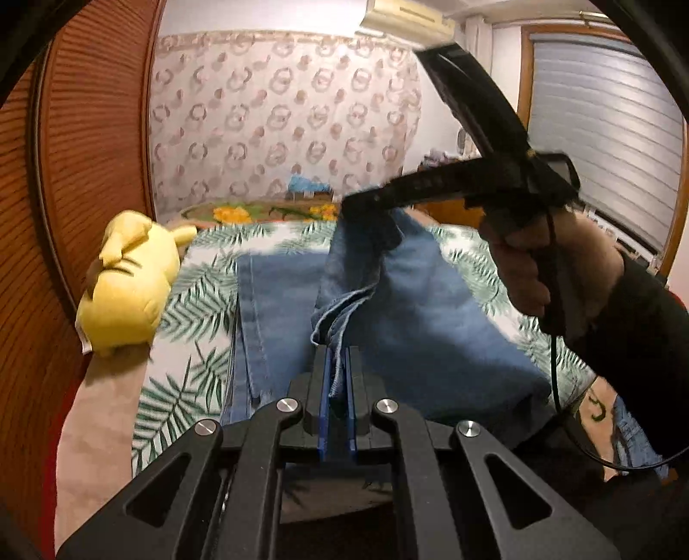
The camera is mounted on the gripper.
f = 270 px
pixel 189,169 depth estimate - 1627mm
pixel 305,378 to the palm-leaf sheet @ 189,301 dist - 238mm
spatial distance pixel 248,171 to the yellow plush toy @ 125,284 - 1684mm
